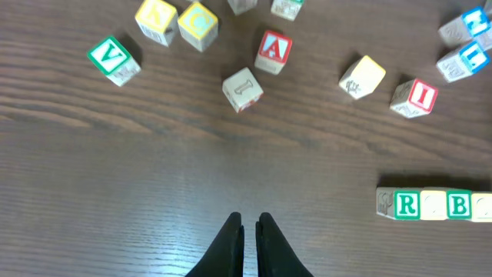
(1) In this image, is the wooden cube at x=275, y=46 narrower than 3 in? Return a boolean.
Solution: true
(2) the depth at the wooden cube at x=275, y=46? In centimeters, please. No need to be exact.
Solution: approximately 25 cm
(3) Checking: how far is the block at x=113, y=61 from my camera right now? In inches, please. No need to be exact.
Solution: approximately 9 in
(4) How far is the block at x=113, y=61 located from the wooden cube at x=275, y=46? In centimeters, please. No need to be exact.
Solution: approximately 16 cm
